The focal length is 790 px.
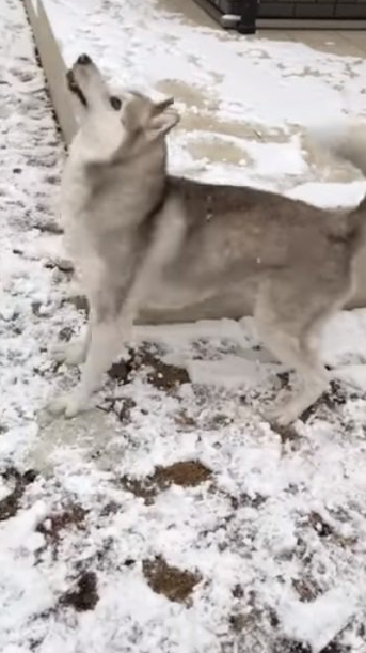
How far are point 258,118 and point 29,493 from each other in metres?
1.77

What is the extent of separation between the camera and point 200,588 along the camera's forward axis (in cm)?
182

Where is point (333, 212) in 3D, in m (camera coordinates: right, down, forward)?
(0.42, -0.32, 2.24)

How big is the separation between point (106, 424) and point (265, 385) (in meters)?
0.54

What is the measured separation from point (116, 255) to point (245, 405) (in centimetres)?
64

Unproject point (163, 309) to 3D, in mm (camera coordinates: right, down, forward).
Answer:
(-62, -55, 2534)

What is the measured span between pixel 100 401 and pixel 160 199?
66 cm

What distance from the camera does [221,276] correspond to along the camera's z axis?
2200 mm

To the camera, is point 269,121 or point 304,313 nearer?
point 304,313

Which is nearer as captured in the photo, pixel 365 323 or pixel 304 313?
pixel 304 313

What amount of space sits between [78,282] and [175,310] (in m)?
0.42

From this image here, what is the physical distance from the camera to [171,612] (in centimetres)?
176

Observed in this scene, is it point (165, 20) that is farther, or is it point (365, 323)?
point (165, 20)

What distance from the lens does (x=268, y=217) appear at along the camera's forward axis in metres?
2.16

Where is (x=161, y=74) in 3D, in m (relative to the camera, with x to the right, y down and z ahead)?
(-0.09, -1.07, 3.38)

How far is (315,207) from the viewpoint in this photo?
7.33 ft

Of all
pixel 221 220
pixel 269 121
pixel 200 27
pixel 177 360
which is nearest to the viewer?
pixel 221 220

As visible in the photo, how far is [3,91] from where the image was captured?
4435mm

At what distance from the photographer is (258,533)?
77.6 inches

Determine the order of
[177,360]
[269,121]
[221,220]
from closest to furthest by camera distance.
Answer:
[221,220]
[177,360]
[269,121]

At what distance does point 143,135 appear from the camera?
1927mm

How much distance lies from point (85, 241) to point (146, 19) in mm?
2386

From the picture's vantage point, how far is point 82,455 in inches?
85.0
